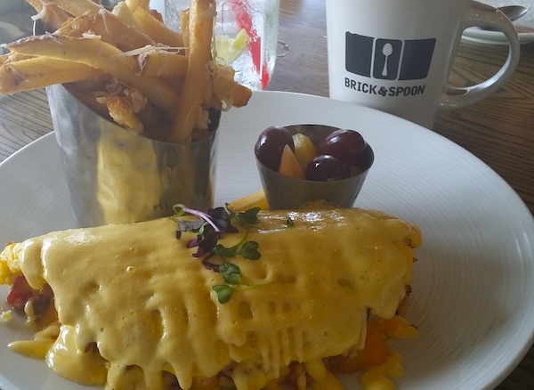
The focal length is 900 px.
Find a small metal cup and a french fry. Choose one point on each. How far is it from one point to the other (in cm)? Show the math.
Small metal cup: pixel (128, 166), depth ≈ 46.2 cm
French fry: pixel (101, 62), depth ≈ 42.8 cm
Gap across the image ≈ 4.8 cm
Depth gap = 46.2 - 42.8 = 3.4 cm
Straight-line distance = √(gap across the image² + depth gap²) = √(4.8² + 3.4²) = 5.9 cm
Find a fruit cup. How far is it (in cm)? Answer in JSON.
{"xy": [311, 166], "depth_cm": 49.9}
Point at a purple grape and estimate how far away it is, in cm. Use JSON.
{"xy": [343, 146], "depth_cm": 50.7}
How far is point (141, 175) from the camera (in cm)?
46.6
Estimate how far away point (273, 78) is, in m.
0.692
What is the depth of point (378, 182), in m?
0.559
